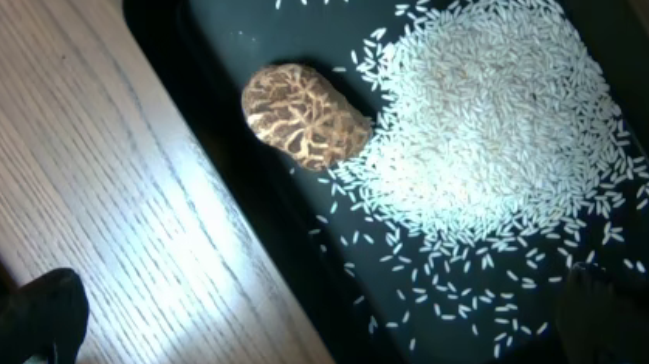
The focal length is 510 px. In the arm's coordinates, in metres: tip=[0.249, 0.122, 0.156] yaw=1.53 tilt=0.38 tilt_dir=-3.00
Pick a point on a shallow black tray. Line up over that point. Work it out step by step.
Shallow black tray: pixel (211, 30)
Going straight down, the gripper lands at: (342, 159)
Offset right in the picture ≈ -0.069 m
Offset up in the picture ≈ 0.063 m
Picture right, in the arm's axes = (cos(yaw), sin(yaw)) = (cos(1.53), sin(1.53)) = (0.041, 0.999)
Picture up, in the arm's axes = (-sin(yaw), cos(yaw)) = (-0.999, 0.041)
Move = offset right × picture right + offset up × picture up = -0.069 × (0.041, 0.999) + 0.063 × (-0.999, 0.041) = (-0.066, -0.066) m
New position = tip + move = (0.249, 0.122) + (-0.066, -0.066) = (0.183, 0.056) m
Length of the move = √((-0.066)² + (-0.066)²) = 0.093 m
Lined up before moving (within 0.02 m)? 0.093 ≥ 0.02, so no
